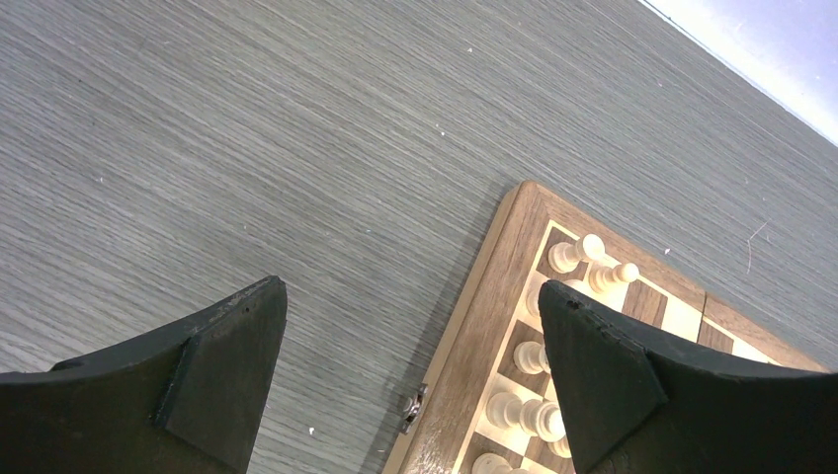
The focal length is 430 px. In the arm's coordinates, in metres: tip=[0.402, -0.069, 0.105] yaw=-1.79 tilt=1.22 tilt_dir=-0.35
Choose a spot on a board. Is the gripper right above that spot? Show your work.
Board: pixel (449, 434)
Where the gripper would land: (360, 322)
Offset right in the image: about 0.040 m
Offset up in the image: about -0.055 m
Image right, in the arm's axes = (cos(yaw), sin(yaw)) = (cos(-1.79), sin(-1.79)) = (-0.217, -0.976)
Image up, in the arm's axes = (-sin(yaw), cos(yaw)) = (0.976, -0.217)
Move = offset right * image right + offset up * image up = 0.040 * (-0.217, -0.976) + (-0.055) * (0.976, -0.217) = (-0.062, -0.027) m
New position = tip + move = (0.402, -0.069) + (-0.062, -0.027) = (0.340, -0.096) m
Length of the move = sqrt((-0.062)^2 + (-0.027)^2) = 0.068 m
Lined up (within 0.02 m)? 0.068 >= 0.02, so no
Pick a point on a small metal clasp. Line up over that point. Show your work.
Small metal clasp: pixel (411, 410)
Where the gripper would land: (360, 322)
Offset right in the image: about 0.023 m
Offset up in the image: about -0.043 m
Image right, in the arm's axes = (cos(yaw), sin(yaw)) = (cos(-1.79), sin(-1.79)) = (-0.217, -0.976)
Image up, in the arm's axes = (-sin(yaw), cos(yaw)) = (0.976, -0.217)
Move = offset right * image right + offset up * image up = 0.023 * (-0.217, -0.976) + (-0.043) * (0.976, -0.217) = (-0.047, -0.013) m
New position = tip + move = (0.402, -0.069) + (-0.047, -0.013) = (0.355, -0.082) m
Length of the move = sqrt((-0.047)^2 + (-0.013)^2) = 0.049 m
Lined up before moving (within 0.02 m)? 0.049 >= 0.02, so no
